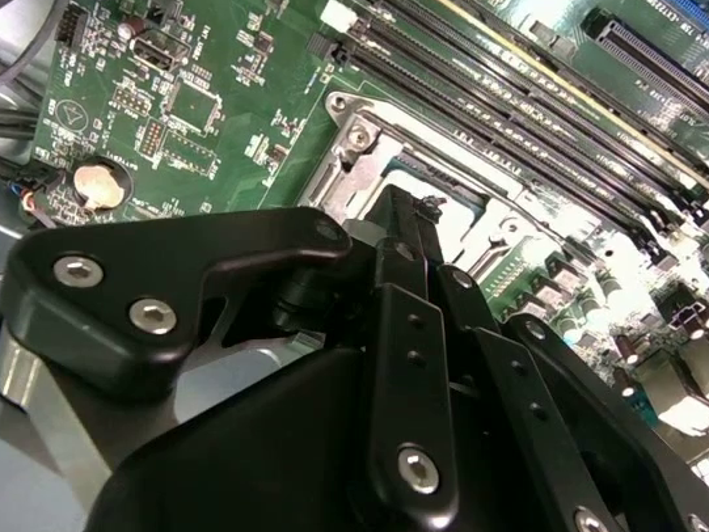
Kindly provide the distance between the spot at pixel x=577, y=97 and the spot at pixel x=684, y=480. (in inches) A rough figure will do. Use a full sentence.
The Euclidean distance from the spot at pixel x=577, y=97 to the spot at pixel x=684, y=480 measures 5 inches.
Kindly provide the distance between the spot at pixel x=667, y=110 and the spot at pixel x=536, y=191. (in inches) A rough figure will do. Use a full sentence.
The Euclidean distance from the spot at pixel x=667, y=110 to the spot at pixel x=536, y=191 measures 2 inches.
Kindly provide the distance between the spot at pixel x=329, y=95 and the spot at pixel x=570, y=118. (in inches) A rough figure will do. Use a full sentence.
The Euclidean distance from the spot at pixel x=329, y=95 to the spot at pixel x=570, y=118 measures 3 inches.
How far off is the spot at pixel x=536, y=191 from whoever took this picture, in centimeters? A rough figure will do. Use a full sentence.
The distance from the camera to the spot at pixel x=536, y=191 is 20 centimeters.
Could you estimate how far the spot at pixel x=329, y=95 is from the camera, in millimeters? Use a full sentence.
From the viewpoint of this photo, the spot at pixel x=329, y=95 is 182 millimeters away.
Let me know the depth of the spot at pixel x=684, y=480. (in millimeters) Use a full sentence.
In this image, the depth of the spot at pixel x=684, y=480 is roughly 88 millimeters.
